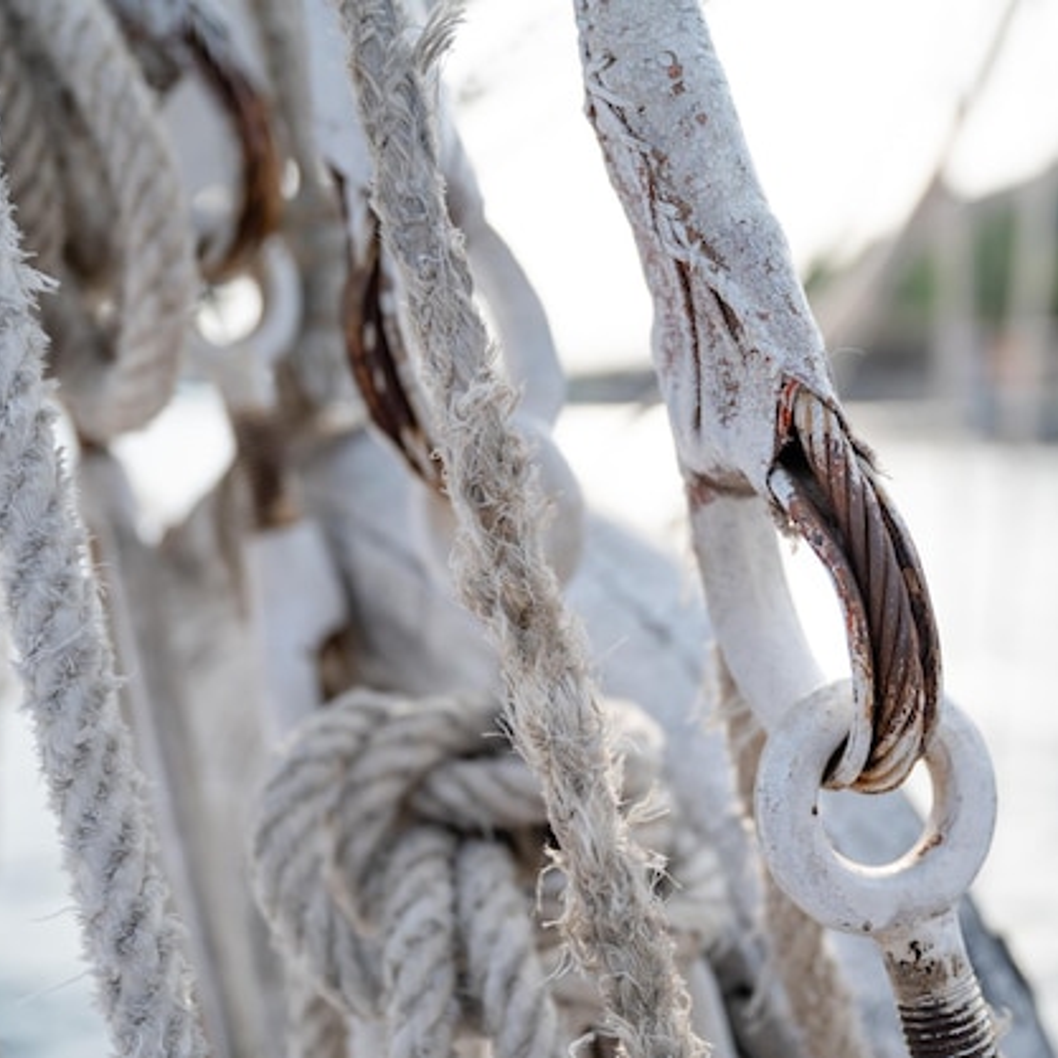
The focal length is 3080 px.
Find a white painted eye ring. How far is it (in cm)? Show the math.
Position in the image: (846, 876)
Edge pixels: (757, 787), (985, 853)
Apparent size = sqrt((985 - 757)^2 + (853 - 787)^2) = 237 px
True size: about 6.0 cm
Distance from the camera = focal length * true size / apparent size = 3080 * 6.0 / 237 = 78.0 cm
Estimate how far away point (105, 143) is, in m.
1.05
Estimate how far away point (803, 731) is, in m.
0.77
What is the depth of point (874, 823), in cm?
108.9
